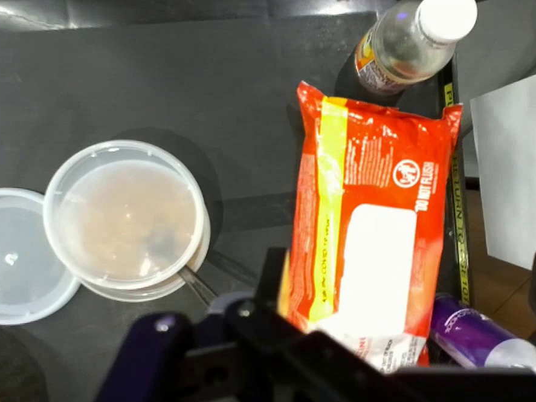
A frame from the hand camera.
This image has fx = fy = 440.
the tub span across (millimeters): 121
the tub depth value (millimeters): 365
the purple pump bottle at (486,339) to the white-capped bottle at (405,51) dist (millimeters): 225
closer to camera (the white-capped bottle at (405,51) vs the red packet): white-capped bottle
